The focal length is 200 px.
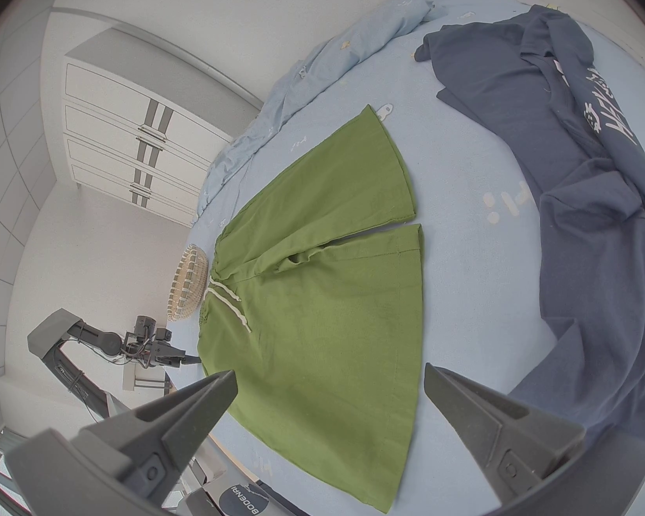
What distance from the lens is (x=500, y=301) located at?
0.383 ft

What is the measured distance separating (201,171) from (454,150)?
1.868 m

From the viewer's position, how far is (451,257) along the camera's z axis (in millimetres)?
155

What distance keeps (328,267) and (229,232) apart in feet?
1.204

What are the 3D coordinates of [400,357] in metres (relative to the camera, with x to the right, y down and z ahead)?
(0.067, 0.084, 0.153)

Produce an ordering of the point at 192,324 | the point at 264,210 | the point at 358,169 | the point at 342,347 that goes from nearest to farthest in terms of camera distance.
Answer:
the point at 342,347, the point at 358,169, the point at 264,210, the point at 192,324

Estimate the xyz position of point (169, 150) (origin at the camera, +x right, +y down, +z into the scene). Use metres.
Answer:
(-1.194, -0.860, 1.263)

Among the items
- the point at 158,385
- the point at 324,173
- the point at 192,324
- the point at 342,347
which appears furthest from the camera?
the point at 158,385

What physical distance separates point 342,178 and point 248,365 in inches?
12.21

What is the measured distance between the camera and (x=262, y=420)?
20.7 cm

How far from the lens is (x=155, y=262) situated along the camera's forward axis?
7.081 feet

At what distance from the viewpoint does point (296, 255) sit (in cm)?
26.6

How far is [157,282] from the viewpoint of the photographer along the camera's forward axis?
7.289 feet

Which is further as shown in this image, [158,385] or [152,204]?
[158,385]

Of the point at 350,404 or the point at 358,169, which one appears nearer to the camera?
the point at 350,404

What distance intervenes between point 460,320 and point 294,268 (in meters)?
0.213

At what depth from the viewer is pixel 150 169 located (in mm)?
1402

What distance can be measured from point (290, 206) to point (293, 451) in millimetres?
341

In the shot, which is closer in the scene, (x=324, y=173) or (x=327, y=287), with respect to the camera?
(x=327, y=287)

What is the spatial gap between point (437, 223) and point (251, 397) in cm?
30.7

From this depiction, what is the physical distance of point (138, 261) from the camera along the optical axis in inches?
77.91

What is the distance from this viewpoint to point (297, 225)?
29.9 cm

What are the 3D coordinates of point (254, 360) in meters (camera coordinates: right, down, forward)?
(-0.104, 0.152, 0.274)
